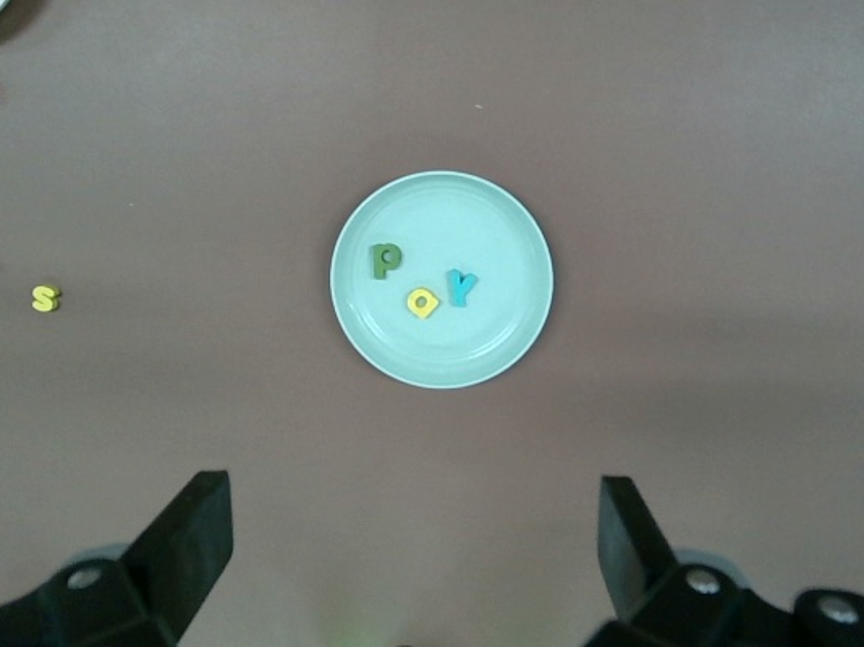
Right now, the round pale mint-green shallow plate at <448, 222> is 416 millimeters from the gripper tips.
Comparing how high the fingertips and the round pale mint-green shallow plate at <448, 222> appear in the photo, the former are lower.
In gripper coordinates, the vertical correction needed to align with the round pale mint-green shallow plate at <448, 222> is 48 millimeters up.
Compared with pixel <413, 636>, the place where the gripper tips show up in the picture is higher.
